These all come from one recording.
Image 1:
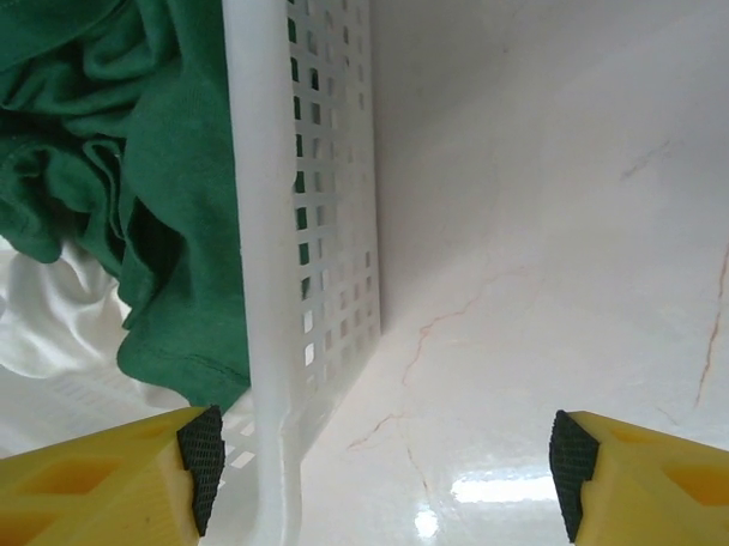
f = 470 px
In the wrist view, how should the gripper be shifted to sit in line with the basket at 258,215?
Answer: Left by 2.9cm and up by 3.4cm.
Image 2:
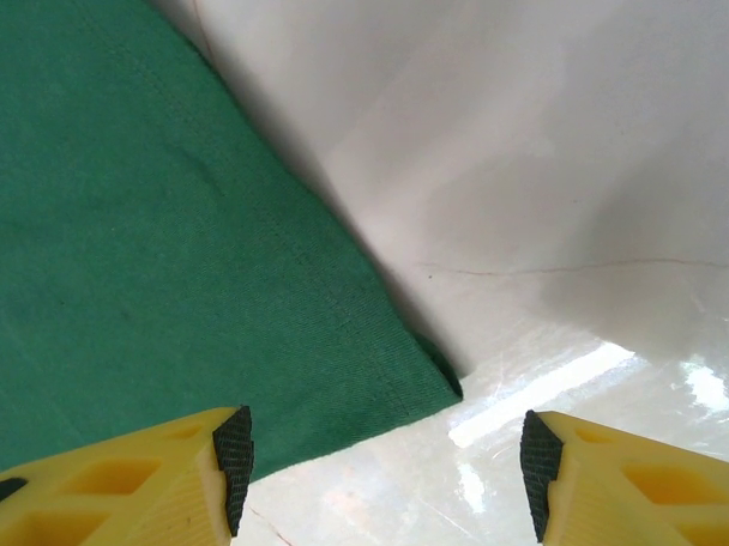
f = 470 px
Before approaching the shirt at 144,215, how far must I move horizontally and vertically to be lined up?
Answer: Left by 8.4cm and up by 1.4cm.
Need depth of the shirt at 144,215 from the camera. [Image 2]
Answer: 16.2cm.
